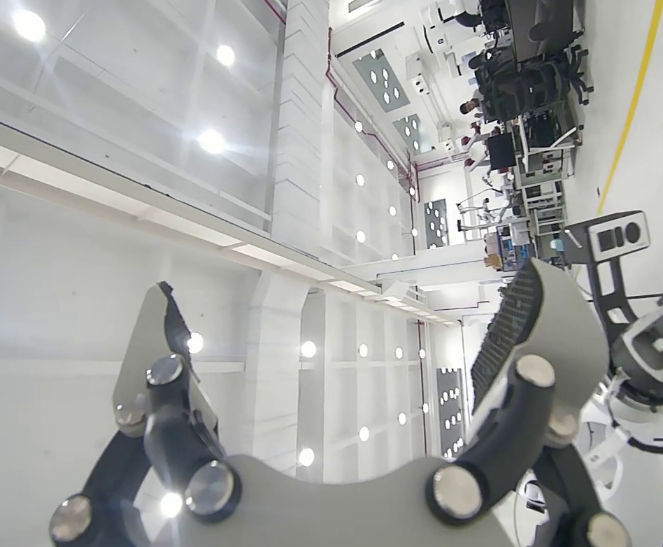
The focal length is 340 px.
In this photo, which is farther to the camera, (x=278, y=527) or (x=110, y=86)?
(x=110, y=86)

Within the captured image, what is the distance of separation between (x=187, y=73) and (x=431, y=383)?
7.613 meters

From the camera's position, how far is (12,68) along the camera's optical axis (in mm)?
2387

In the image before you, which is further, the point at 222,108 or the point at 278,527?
the point at 222,108

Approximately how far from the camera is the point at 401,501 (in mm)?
69

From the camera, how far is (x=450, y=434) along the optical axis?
7.685 metres

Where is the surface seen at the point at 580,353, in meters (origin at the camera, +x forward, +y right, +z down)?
(0.095, 0.071, 0.023)

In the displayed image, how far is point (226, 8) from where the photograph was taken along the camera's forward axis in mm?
4380

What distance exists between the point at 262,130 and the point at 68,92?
2.500 m

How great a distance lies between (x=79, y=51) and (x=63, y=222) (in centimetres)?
166.6

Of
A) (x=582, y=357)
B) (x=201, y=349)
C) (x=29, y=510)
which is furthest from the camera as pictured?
(x=201, y=349)

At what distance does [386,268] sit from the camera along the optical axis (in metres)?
6.171

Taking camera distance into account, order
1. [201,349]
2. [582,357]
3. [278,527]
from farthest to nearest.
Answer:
[201,349] → [582,357] → [278,527]

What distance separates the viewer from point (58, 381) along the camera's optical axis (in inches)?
99.51

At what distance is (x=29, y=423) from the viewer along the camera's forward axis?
2.343 metres

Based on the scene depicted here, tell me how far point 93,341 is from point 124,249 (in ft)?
2.877

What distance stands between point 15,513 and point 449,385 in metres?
7.638

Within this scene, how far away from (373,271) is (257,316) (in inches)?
109.15

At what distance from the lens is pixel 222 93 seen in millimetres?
4242

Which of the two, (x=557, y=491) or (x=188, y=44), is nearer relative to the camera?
(x=557, y=491)

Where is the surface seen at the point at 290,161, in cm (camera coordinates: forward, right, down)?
(442.7, -52.4, -151.9)

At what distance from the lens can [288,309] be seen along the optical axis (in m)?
4.301

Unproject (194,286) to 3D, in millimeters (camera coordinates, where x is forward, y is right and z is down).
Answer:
(3594, -1478, 134)
